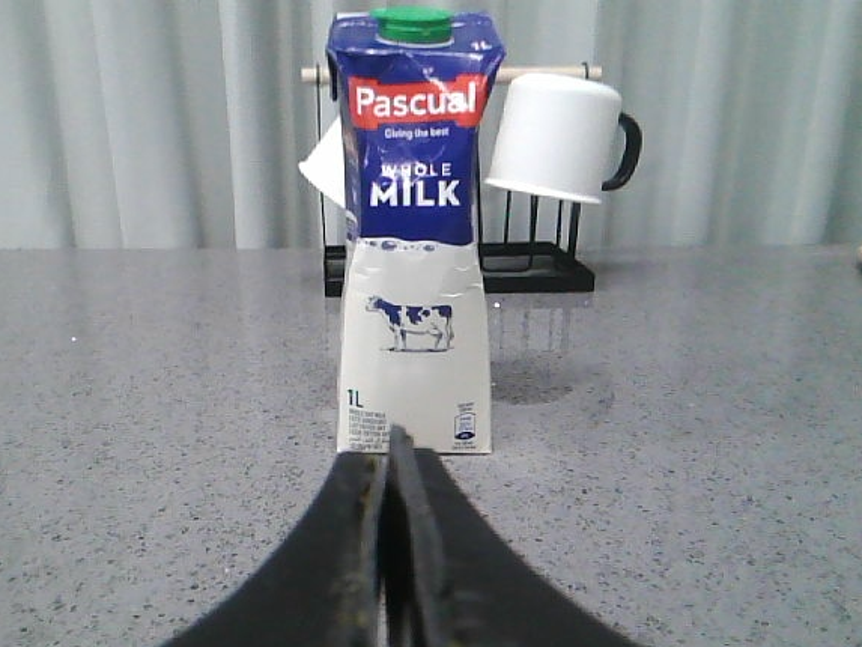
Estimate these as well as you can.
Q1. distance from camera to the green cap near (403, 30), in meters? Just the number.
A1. 0.299

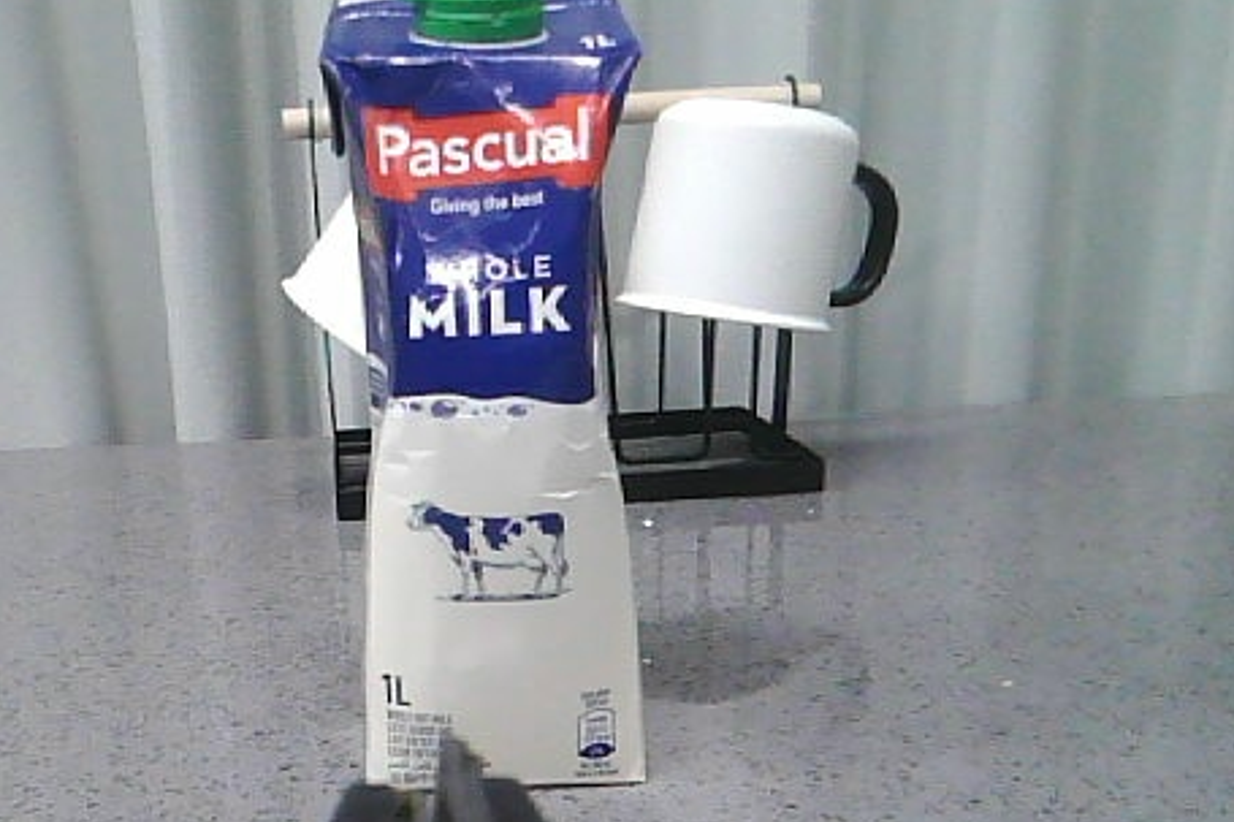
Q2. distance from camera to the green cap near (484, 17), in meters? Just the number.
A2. 0.301

